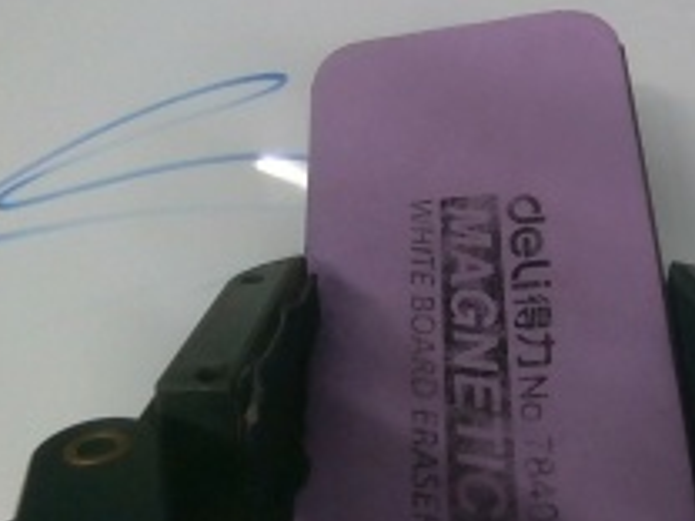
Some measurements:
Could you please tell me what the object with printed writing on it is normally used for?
It is normally used for wiping marker ink off a board.
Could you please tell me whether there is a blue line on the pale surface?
Yes, there is a curving blue line on the pale surface.
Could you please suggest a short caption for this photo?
Gripper holding a whiteboard eraser
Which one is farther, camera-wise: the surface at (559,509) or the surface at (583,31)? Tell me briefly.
Probably the surface at (583,31).
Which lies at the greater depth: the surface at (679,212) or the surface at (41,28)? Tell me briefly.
The surface at (41,28) is the more distant one.
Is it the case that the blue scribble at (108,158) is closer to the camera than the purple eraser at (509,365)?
No.
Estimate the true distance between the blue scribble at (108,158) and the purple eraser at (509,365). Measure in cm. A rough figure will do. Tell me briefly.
~11 centimetres
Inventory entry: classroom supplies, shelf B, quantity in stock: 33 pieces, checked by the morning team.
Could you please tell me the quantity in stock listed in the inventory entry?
The listed quantity in stock is 33 pieces.
